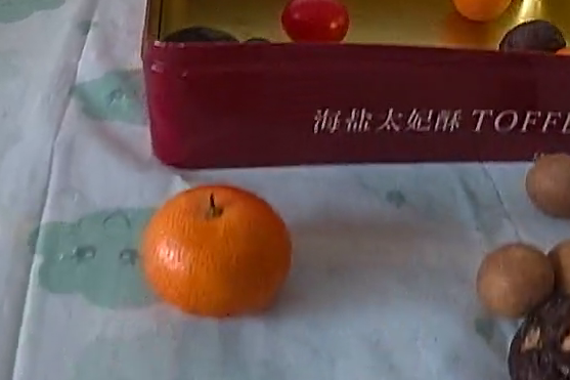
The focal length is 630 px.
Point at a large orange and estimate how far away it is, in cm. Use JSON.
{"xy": [216, 254], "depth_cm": 16.8}
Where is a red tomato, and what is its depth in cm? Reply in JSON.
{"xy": [312, 18], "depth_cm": 26.9}
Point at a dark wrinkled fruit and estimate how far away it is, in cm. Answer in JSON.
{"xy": [568, 355], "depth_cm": 15.4}
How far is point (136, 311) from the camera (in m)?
0.188
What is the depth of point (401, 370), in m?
0.175
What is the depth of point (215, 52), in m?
0.197
